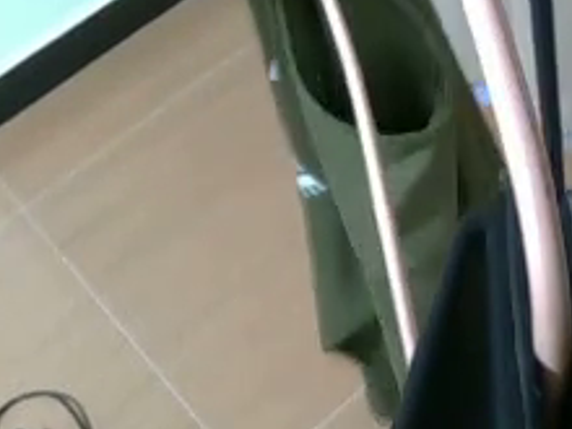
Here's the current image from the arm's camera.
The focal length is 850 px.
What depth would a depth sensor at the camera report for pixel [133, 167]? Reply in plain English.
Measured from the camera, pixel [133, 167] is 1.70 m away.
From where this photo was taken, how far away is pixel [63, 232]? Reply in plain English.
From the viewpoint of this photo, pixel [63, 232] is 1.68 m away.
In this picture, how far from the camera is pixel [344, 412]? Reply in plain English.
The distance from the camera to pixel [344, 412] comes out to 1.25 m.
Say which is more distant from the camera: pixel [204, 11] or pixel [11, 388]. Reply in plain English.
Out of pixel [204, 11] and pixel [11, 388], the one further from the camera is pixel [204, 11].
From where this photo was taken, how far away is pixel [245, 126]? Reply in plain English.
The range from the camera to pixel [245, 126] is 1.66 m.
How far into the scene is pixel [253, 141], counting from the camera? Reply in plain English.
The z-distance from the camera to pixel [253, 141] is 1.63 m.
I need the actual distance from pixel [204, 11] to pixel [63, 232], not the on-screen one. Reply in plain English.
The segment joining pixel [204, 11] and pixel [63, 232] has a length of 0.56 m.
